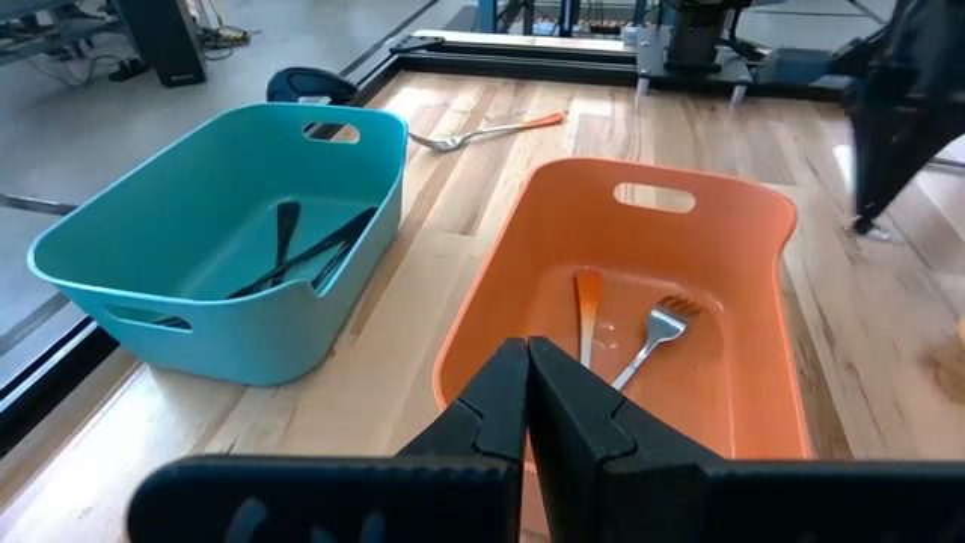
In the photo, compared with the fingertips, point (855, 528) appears lower.
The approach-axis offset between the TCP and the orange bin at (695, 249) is 7.7in.
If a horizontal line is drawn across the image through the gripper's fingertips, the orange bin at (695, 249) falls above it.
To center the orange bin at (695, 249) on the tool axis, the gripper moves 4.7in right and 1.3in down.
